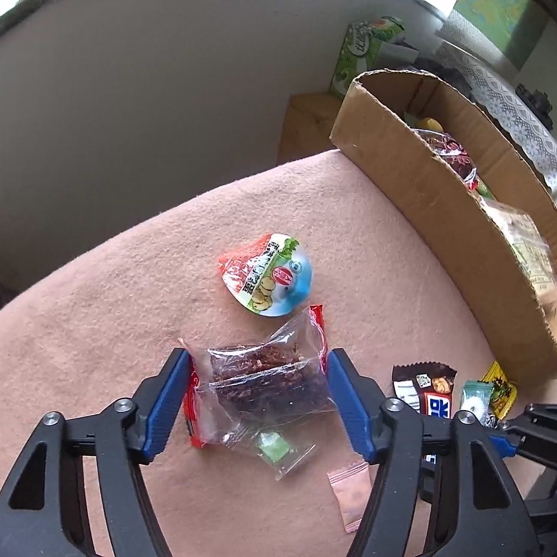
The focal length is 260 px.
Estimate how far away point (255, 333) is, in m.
0.13
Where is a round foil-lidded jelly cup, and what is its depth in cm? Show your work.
Location: (266, 274)
Edges: (231, 294), (308, 260)
Span in the image = √((308 − 231)² + (294 − 260)²) = 84 px
Real span ≈ 4.1 cm
Depth = focal length × real span ÷ span in the image = 260 × 4.1 ÷ 84 = 12.7 cm
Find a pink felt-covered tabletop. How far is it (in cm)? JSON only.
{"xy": [100, 300], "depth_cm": 12.7}
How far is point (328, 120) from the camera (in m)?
0.56
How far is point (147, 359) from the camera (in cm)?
12.0
